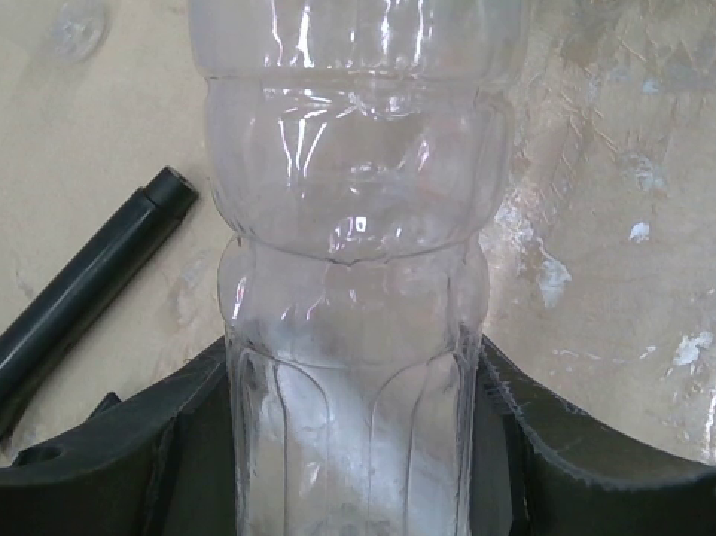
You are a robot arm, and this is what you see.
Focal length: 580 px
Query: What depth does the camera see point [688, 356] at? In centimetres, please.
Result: about 25.6 centimeters
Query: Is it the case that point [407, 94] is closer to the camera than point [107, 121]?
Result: yep
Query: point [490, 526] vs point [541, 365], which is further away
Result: point [541, 365]
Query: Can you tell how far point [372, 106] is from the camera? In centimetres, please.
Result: about 8.2 centimeters
